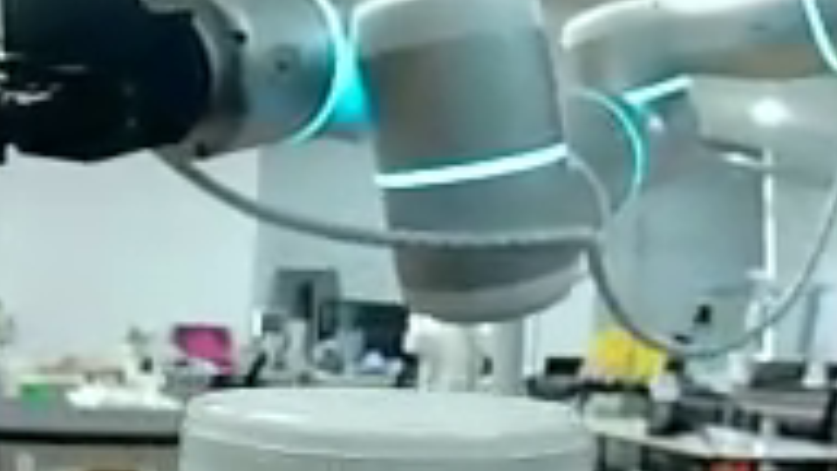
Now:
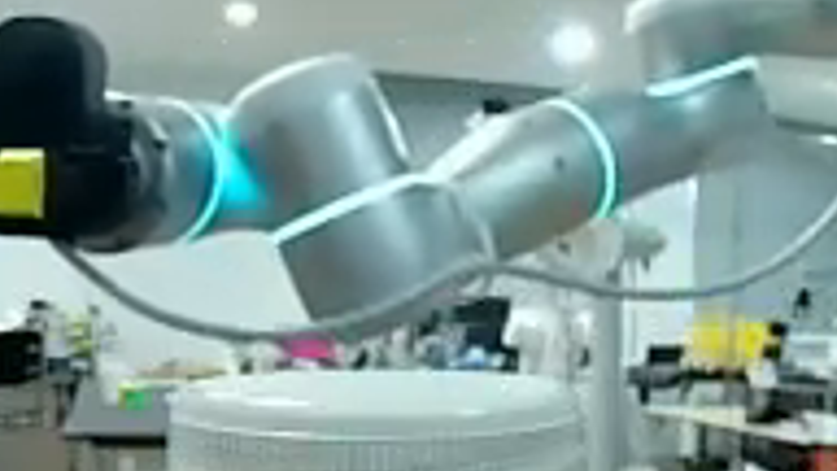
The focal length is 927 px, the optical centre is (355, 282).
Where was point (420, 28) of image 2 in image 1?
hidden
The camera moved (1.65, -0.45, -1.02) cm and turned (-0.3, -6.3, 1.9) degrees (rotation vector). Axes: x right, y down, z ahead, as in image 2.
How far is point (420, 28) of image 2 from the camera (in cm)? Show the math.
In image 1: hidden, so can't triangulate
Estimated depth ~ 377.5 cm
